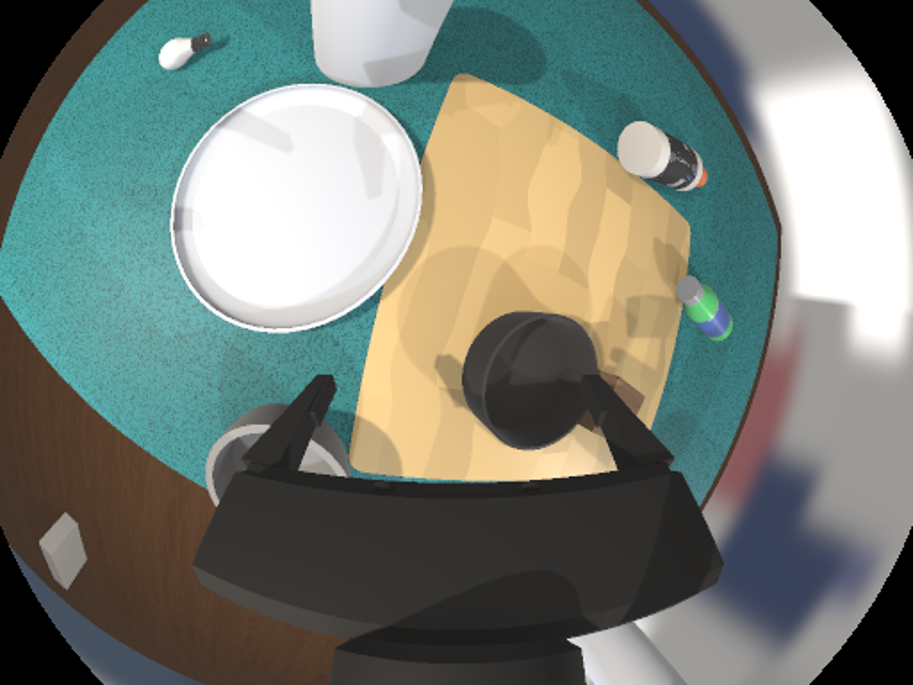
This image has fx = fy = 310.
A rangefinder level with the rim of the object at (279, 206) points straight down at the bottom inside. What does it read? 0.9cm
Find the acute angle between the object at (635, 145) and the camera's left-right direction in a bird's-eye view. 5°
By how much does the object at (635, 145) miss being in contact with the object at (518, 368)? 16.5cm
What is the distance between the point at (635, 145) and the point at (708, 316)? 19.7cm
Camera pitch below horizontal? 69°
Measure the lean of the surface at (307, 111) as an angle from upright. 88°
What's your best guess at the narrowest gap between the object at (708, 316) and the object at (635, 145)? 9.4cm
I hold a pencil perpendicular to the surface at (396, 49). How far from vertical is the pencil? 89°
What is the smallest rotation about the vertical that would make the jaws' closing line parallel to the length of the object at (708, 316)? 22°
